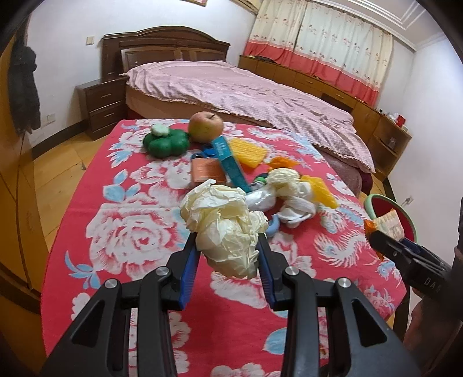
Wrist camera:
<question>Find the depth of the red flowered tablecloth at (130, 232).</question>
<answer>0.193m.</answer>
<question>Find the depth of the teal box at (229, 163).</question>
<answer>0.211m.</answer>
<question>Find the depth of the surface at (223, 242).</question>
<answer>0.097m.</answer>
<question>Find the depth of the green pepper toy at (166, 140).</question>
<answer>0.302m.</answer>
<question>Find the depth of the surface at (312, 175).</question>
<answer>0.363m.</answer>
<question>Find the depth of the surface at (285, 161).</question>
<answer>0.267m.</answer>
